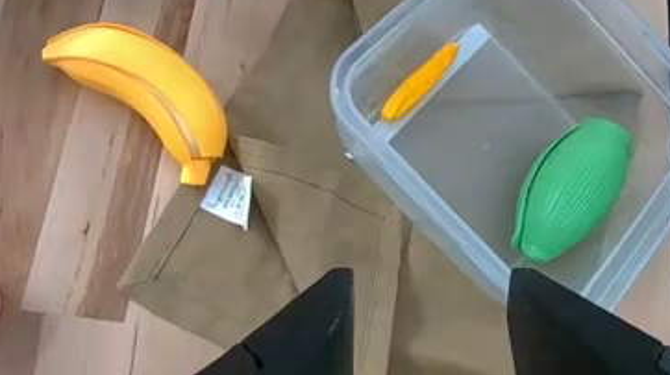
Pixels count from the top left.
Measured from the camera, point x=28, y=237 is twenty-nine centimetres away.
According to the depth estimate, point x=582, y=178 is thirty-one centimetres from the camera.
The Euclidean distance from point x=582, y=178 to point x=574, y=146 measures two centimetres.
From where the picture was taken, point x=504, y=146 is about thirty-five centimetres away.
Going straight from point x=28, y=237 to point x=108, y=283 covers four centimetres.
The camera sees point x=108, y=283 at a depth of twenty-nine centimetres.
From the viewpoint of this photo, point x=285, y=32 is thirty-four centimetres away.
